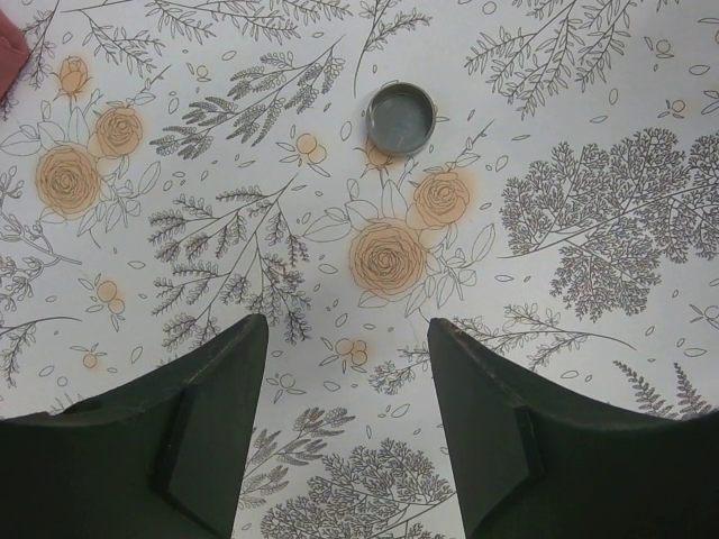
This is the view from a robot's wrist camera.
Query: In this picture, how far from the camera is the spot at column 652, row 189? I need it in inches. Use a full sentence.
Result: The distance between the lens and the spot at column 652, row 189 is 8.3 in.
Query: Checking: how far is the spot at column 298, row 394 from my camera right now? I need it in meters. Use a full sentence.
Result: In camera coordinates, the spot at column 298, row 394 has a depth of 0.239 m.
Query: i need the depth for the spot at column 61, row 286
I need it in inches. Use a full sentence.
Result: From where the picture was taken, the spot at column 61, row 286 is about 9.8 in away.
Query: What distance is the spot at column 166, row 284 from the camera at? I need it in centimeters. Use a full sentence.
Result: The spot at column 166, row 284 appears at a camera distance of 24.2 cm.
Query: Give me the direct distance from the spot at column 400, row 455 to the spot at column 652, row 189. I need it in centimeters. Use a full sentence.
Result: Taking depth into account, the spot at column 400, row 455 and the spot at column 652, row 189 are 18.4 cm apart.
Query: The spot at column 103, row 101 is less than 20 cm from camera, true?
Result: No.
